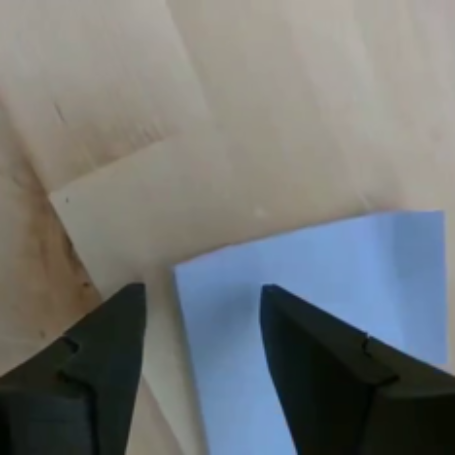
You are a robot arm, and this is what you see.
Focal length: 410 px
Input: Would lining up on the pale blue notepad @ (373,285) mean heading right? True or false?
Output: True
